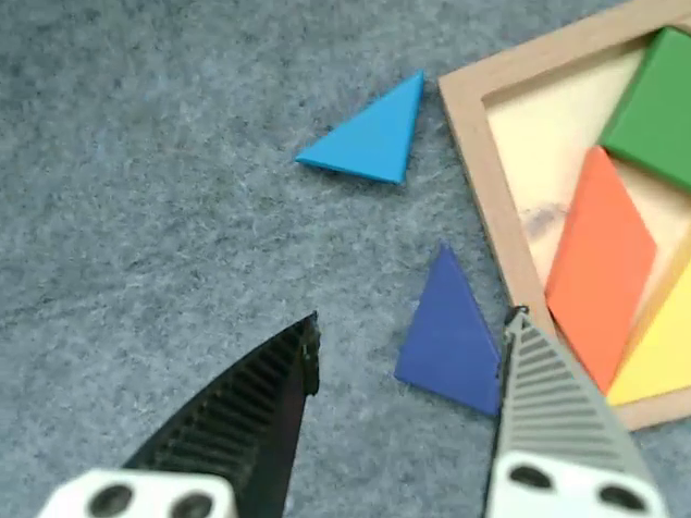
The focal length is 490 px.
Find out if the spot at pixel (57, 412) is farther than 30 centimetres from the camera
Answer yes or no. No.
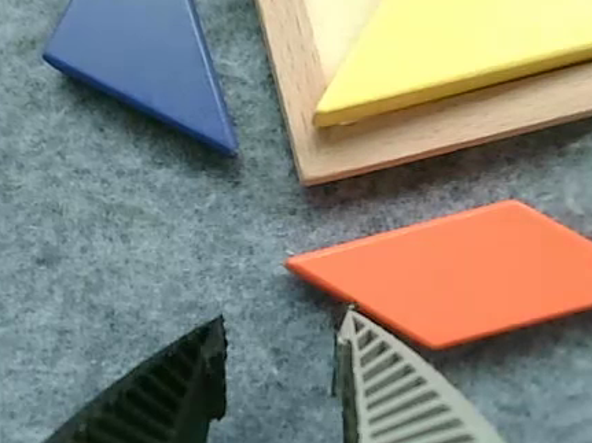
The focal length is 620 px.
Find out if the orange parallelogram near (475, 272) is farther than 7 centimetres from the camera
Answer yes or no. Yes.
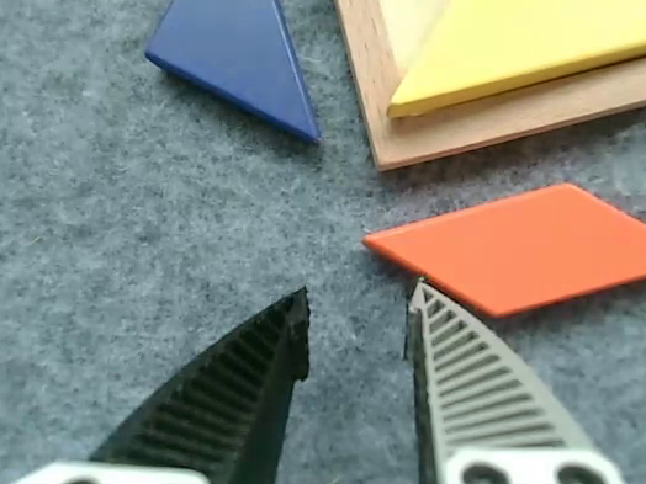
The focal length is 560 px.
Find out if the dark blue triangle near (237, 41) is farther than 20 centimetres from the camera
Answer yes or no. No.
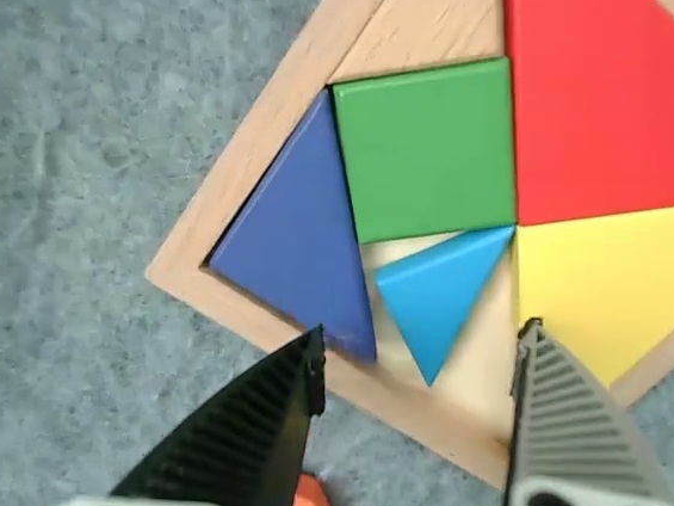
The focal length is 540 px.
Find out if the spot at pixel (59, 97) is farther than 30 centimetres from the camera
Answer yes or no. No.
